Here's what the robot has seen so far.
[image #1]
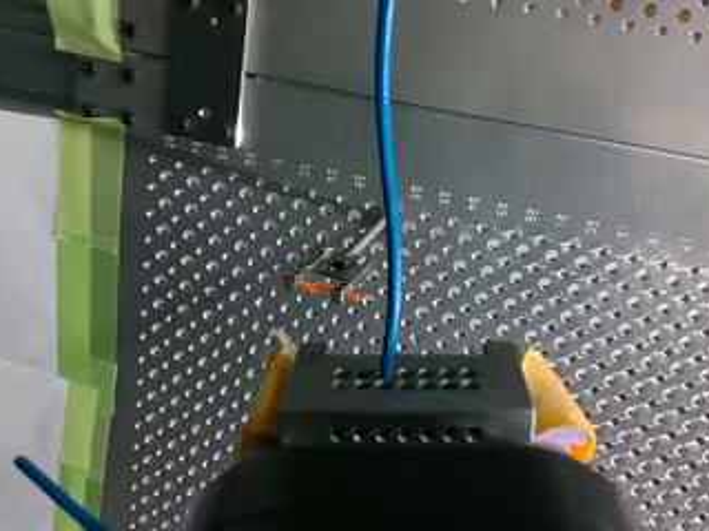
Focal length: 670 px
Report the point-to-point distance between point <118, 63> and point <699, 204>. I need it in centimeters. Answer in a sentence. The distance of point <118, 63> from point <699, 204> is about 40.1 centimetres.
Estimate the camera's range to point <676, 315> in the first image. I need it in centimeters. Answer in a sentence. The photo places point <676, 315> in the first image at a depth of 43.9 centimetres.
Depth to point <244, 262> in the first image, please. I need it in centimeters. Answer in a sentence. Point <244, 262> in the first image appears at a camera distance of 49.9 centimetres.
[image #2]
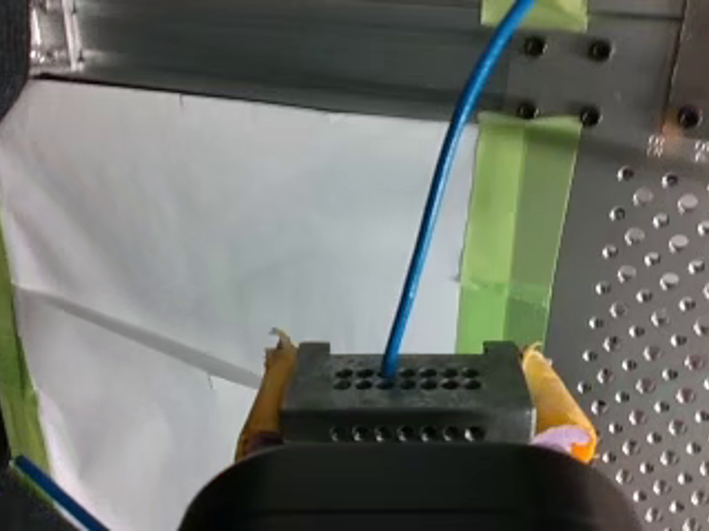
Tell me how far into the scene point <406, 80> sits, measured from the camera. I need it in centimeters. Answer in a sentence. Point <406, 80> sits 35.1 centimetres from the camera.
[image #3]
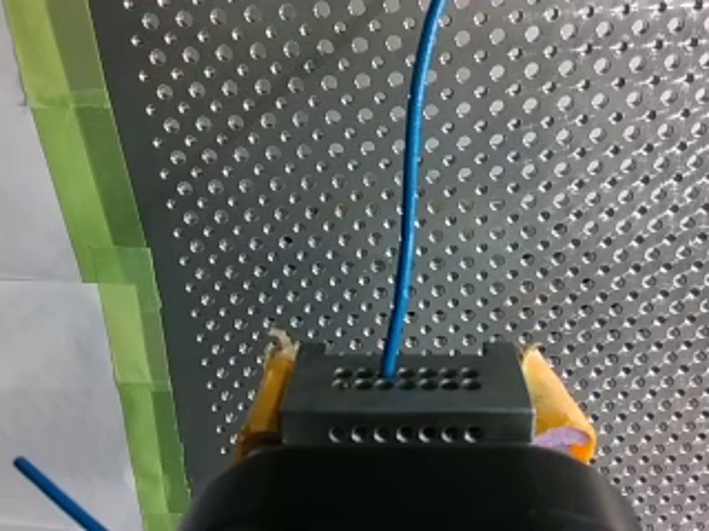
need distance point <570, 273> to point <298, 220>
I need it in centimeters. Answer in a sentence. The actual distance between point <570, 273> and point <298, 220> is close to 18.5 centimetres.
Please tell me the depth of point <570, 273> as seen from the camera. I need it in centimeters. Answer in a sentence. In this image, the depth of point <570, 273> is roughly 43.9 centimetres.
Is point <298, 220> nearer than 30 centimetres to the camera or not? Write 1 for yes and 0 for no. 0
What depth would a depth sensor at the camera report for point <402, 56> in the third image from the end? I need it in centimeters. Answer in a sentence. Measured from the camera, point <402, 56> in the third image from the end is 43.5 centimetres away.
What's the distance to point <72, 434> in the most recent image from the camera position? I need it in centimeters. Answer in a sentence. The depth of point <72, 434> in the most recent image is 53.4 centimetres.
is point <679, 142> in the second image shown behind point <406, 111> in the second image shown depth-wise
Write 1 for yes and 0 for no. 0
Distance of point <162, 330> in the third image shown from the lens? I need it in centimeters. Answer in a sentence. Point <162, 330> in the third image shown sits 48.3 centimetres from the camera.
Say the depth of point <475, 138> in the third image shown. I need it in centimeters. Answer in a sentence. The camera's distance to point <475, 138> in the third image shown comes out to 40.9 centimetres.
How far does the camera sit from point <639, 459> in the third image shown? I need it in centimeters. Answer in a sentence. The depth of point <639, 459> in the third image shown is 49.5 centimetres.
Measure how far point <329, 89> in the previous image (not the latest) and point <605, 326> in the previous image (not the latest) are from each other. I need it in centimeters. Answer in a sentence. The Euclidean distance from point <329, 89> in the previous image (not the latest) to point <605, 326> in the previous image (not the latest) measures 19.7 centimetres.
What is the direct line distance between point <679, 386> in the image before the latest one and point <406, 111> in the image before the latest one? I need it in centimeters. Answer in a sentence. The estimated distance from point <406, 111> in the image before the latest one to point <679, 386> in the image before the latest one is 20.1 centimetres.
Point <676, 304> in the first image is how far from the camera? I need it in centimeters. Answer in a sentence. The photo places point <676, 304> in the first image at a depth of 43.7 centimetres.
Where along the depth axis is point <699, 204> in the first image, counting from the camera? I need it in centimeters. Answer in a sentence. In camera coordinates, point <699, 204> in the first image has a depth of 41.8 centimetres.
